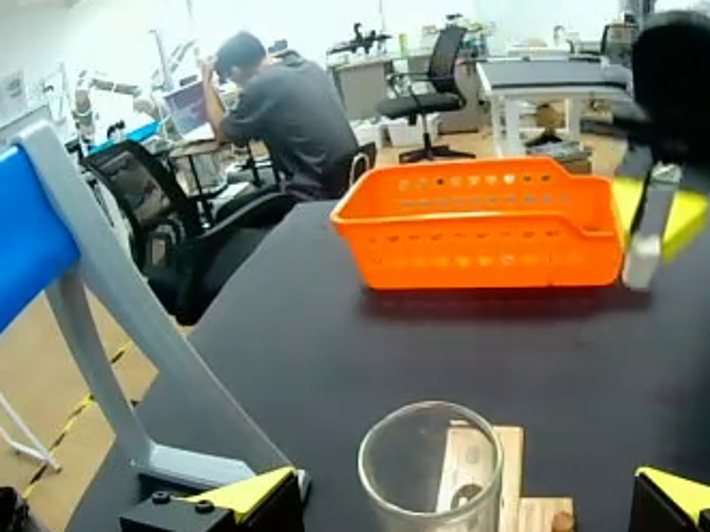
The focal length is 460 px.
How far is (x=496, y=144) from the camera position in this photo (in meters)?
2.75

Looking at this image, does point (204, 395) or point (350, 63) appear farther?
point (350, 63)

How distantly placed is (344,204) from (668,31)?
0.34 metres

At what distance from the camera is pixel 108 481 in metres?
0.33

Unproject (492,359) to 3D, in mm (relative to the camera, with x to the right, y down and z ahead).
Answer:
(112, 77, 357)

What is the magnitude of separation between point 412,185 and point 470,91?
3426mm

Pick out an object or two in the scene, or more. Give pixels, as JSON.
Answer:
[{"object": "upright test tube", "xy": [438, 513]}]

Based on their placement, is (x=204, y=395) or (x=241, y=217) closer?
(x=204, y=395)

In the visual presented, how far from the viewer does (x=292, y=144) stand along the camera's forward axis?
1.66 metres

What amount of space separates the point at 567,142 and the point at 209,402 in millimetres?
2376

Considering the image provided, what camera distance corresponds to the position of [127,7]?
463.4cm

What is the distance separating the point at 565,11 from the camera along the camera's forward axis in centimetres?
404.3

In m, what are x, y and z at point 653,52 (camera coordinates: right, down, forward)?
(0.174, -0.141, 0.216)

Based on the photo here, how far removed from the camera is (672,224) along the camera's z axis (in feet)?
0.65

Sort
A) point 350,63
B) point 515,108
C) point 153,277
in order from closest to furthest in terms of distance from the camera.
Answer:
1. point 153,277
2. point 515,108
3. point 350,63

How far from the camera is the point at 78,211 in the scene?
195mm

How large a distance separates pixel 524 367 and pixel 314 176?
4.739 feet

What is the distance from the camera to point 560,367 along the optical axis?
32.8 centimetres
